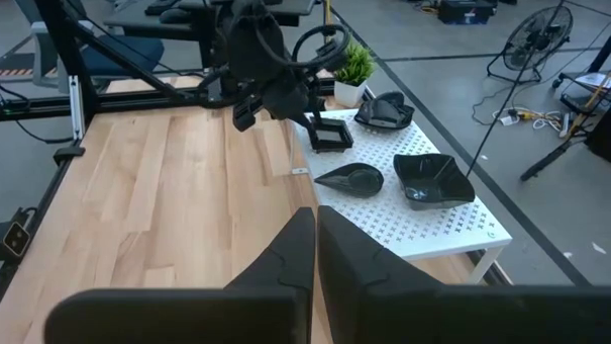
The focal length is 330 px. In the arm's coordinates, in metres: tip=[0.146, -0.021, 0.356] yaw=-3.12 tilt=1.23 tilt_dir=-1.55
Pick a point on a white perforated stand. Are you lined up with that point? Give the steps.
White perforated stand: at (432, 233)
Going straight down, the gripper lands: below the image
Error right in the image ≈ 0.175 m
Error up in the image ≈ 0.181 m
Image right, in the arm's axes = (cos(yaw), sin(yaw)) = (cos(-3.12), sin(-3.12)) = (-1.000, -0.022)
Image up, in the arm's axes = (-sin(yaw), cos(yaw)) = (0.022, -1.000)
Move = error right * image right + error up * image up = 0.175 * (-1.000, -0.022) + 0.181 * (0.022, -1.000) = (-0.171, -0.185) m
Target = tip + move = (0.146, -0.021) + (-0.171, -0.185) = (-0.025, -0.206) m
Distance to move = sqrt((-0.171)^2 + (-0.185)^2) = 0.252 m
Lined up (within 0.02 m)? 0.252 >= 0.02, so no
